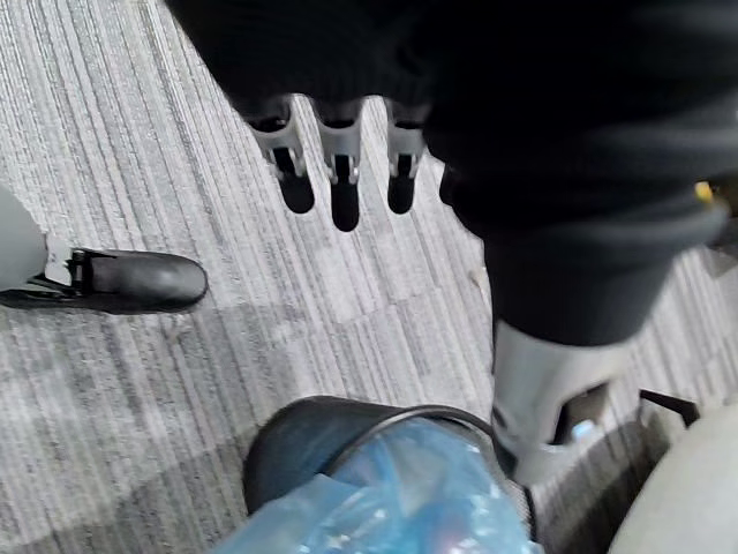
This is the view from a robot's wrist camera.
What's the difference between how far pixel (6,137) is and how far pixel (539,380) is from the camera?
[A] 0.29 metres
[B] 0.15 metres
A
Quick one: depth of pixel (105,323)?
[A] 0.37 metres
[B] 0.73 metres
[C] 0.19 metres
A
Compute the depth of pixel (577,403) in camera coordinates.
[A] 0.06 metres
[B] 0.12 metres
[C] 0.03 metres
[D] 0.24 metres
A
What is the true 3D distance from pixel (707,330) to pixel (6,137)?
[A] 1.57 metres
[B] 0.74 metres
A
